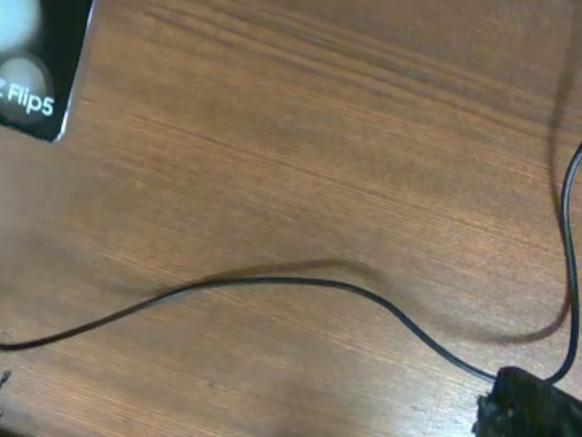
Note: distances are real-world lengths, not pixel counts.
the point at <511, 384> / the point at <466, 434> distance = 31.5 cm
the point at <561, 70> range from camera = 37.4 cm
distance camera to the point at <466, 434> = 37.3 cm
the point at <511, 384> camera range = 9.3 cm
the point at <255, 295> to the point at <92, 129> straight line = 17.0 cm
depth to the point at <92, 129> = 37.1 cm
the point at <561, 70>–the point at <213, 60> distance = 24.2 cm
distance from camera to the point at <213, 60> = 37.2 cm
